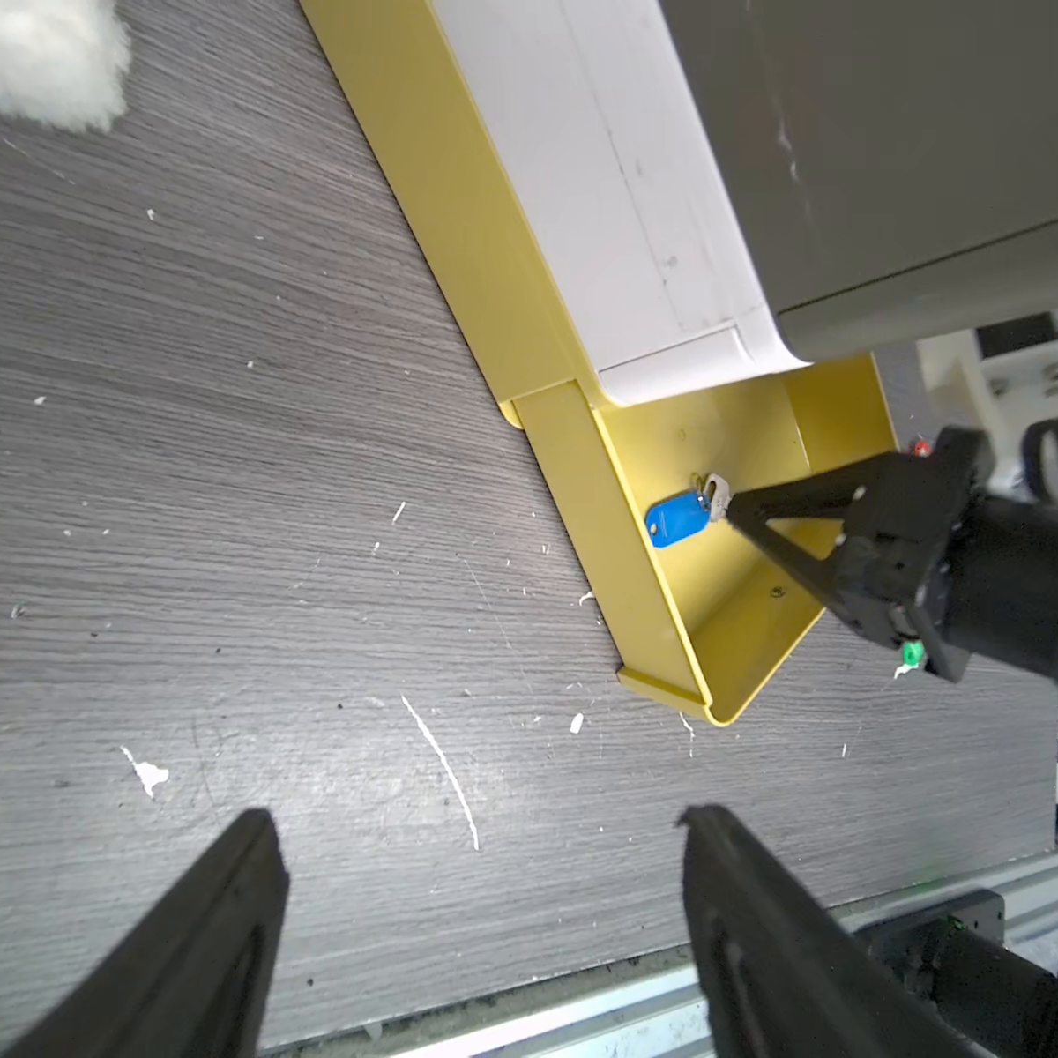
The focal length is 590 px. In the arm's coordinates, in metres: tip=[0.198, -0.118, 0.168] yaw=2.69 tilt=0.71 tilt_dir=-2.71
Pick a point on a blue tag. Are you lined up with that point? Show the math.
Blue tag: pixel (677, 519)
Spot straight below the gripper: (283, 667)
Gap right in the picture ≈ 0.210 m
Gap up in the picture ≈ 0.058 m
Picture right, in the arm's axes = (cos(yaw), sin(yaw)) = (cos(2.69), sin(2.69)) = (-0.900, 0.436)
Picture up, in the arm's axes = (-sin(yaw), cos(yaw)) = (-0.436, -0.900)
Move = gap right × picture right + gap up × picture up = 0.210 × (-0.900, 0.436) + 0.058 × (-0.436, -0.900) = (-0.214, 0.039) m
Target = tip + move = (0.198, -0.118) + (-0.214, 0.039) = (-0.016, -0.079) m
Distance to move = √((-0.214)² + 0.039²) = 0.218 m
Lined up (within 0.02 m)? 0.218 ≥ 0.02, so no
